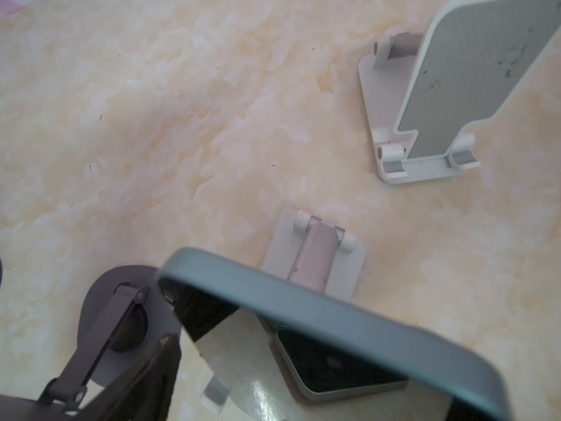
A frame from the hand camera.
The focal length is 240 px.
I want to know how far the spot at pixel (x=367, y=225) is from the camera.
7.1 inches

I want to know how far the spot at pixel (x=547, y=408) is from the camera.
5.8 inches

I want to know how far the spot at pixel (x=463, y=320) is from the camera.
6.4 inches

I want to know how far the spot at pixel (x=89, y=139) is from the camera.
8.6 inches

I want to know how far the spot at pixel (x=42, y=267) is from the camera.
7.7 inches

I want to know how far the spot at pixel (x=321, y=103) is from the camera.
8.1 inches

